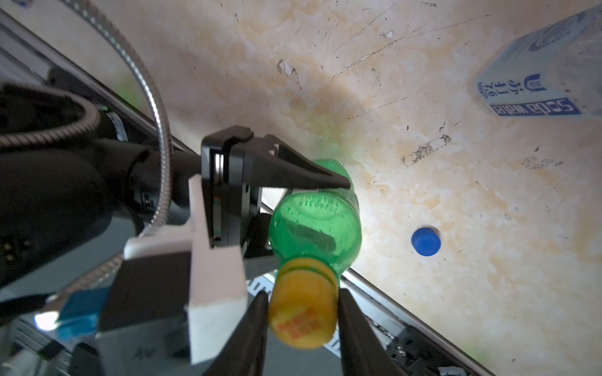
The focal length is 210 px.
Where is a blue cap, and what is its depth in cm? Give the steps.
Pixel: (426, 241)
Opposite edges: (426, 227), (426, 256)
Size in pixels = 256 - 227 = 29 px
True size ≈ 3.5 cm
Distance from the camera = focal length · true size / size in pixels = 210 · 3.5 / 29 = 25.3 cm
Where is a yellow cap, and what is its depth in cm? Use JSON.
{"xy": [303, 326], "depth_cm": 8.1}
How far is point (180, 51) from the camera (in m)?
0.27
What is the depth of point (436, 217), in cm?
27.2
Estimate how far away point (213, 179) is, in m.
0.13
